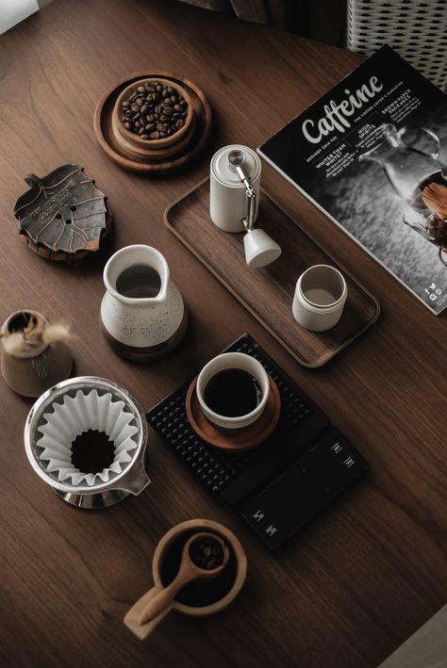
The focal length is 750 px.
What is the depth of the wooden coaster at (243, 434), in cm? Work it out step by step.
Edge pixels: (185, 412), (280, 412)
Real size ≈ 11.1 cm
Size in the image = 280 - 185 = 95 px
Depth = focal length * real size / size in the image = 750 * 11.1 / 95 = 87.6 cm
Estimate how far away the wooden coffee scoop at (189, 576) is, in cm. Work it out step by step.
Edge pixels: (204, 531), (144, 625)
Real size ≈ 11.9 cm
Size in the image = sqrt((204 - 144)^2 + (625 - 531)^2) = 112 px
Depth = focal length * real size / size in the image = 750 * 11.9 / 112 = 79.7 cm
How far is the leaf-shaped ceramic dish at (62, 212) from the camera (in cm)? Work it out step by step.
Edge pixels: (14, 214), (111, 214)
Real size ≈ 12.7 cm
Size in the image = 111 - 14 = 97 px
Depth = focal length * real size / size in the image = 750 * 12.7 / 97 = 98.2 cm
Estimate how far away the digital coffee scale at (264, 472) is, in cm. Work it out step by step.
Edge pixels: (186, 383), (309, 523)
Real size ≈ 22.2 cm
Size in the image = sqrt((309 - 186)^2 + (523 - 383)^2) = 186 px
Depth = focal length * real size / size in the image = 750 * 22.2 / 186 = 89.5 cm
